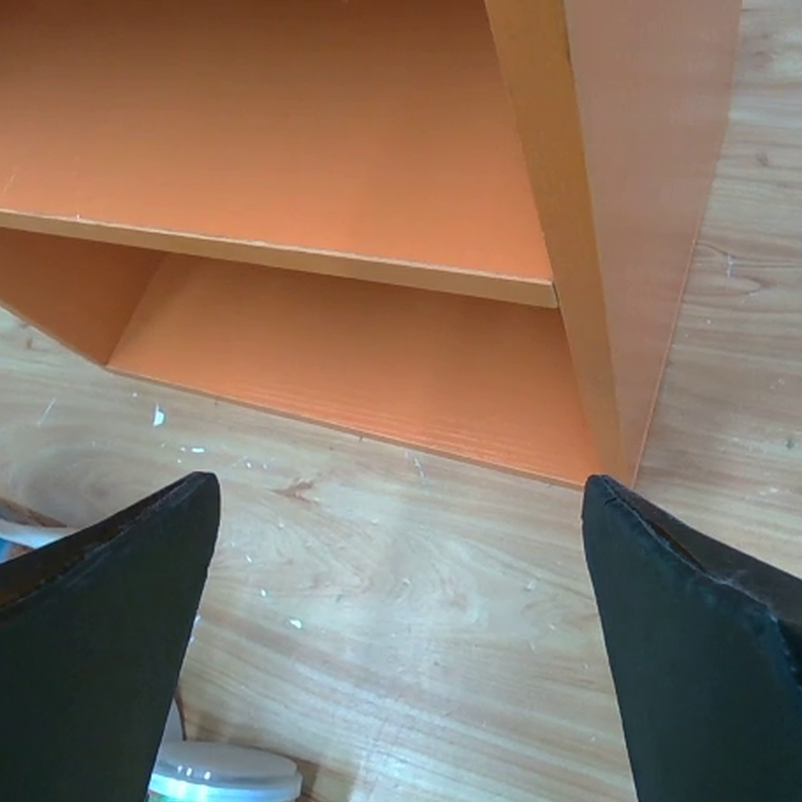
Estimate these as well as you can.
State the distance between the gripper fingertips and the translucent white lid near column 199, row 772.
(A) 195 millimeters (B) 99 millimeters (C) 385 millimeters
A

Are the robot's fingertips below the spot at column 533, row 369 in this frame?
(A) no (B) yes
B

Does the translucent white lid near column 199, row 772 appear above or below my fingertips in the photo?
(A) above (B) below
B

